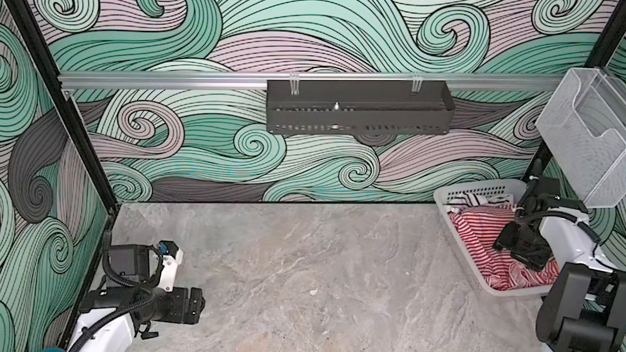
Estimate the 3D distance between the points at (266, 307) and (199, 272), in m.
0.20
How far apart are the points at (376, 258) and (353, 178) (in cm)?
25.1
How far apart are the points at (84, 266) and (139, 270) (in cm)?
55.5
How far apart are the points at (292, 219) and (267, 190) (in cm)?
11.8
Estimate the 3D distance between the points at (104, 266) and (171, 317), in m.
0.16
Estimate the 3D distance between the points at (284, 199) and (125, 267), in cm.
65.9
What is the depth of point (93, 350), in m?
0.51
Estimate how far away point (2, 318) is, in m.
0.82
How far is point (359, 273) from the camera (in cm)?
108.4
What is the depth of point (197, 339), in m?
0.96
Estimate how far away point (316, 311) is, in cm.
101.0
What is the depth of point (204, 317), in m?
1.00
